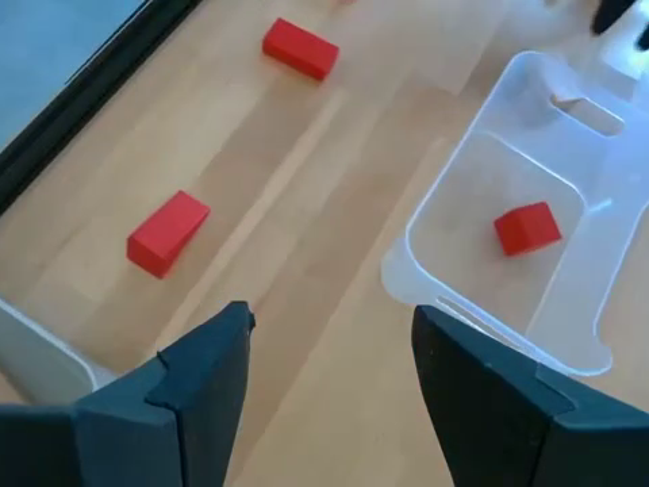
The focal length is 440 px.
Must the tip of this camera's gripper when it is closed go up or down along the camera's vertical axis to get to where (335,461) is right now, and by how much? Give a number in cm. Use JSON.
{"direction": "down", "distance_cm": 12.3}

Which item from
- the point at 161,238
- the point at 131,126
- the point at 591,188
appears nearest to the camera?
the point at 161,238

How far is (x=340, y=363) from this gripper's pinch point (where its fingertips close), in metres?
0.208

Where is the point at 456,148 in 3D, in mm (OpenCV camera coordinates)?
(112, -82, 386)

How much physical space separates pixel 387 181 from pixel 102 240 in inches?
8.86

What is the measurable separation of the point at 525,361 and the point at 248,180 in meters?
0.290

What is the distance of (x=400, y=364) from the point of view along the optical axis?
1.035ft

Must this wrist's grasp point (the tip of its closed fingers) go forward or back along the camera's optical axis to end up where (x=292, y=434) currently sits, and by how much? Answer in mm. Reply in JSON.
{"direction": "forward", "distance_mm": 177}

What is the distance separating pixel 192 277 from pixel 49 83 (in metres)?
1.248

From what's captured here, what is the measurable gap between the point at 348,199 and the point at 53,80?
126.6cm

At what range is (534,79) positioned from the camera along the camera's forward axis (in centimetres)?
34.6

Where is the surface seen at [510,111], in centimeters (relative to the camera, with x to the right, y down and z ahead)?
(16.1, -11.5, 39.5)

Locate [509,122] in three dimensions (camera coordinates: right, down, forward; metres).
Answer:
(0.162, -0.107, 0.398)

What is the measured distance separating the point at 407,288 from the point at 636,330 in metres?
0.189

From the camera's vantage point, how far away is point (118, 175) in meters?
0.324

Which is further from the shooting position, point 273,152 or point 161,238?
point 273,152

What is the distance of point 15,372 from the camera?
0.257 meters

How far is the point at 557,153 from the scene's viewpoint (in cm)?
38.9

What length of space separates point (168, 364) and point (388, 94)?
1.203 ft

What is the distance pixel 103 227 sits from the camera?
308 mm

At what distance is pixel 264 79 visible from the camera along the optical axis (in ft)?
1.233

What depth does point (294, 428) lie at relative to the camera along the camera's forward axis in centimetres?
28.8

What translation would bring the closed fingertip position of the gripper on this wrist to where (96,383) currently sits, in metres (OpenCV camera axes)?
(-0.112, 0.048, 0.093)

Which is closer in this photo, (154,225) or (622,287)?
(154,225)

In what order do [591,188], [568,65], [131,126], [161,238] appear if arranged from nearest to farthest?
[161,238] → [131,126] → [591,188] → [568,65]

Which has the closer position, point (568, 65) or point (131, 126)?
point (131, 126)

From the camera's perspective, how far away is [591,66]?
1.468ft
